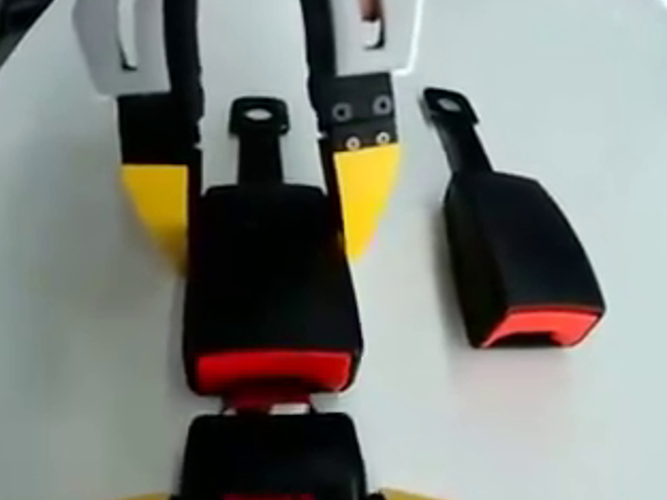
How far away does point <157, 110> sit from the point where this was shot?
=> 12.2 centimeters
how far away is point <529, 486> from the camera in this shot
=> 13.4 centimeters
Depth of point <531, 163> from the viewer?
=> 23.5 centimeters
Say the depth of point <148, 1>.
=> 10.5 centimeters
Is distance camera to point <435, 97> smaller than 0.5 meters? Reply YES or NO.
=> YES
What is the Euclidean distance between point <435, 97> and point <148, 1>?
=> 17.7 centimeters
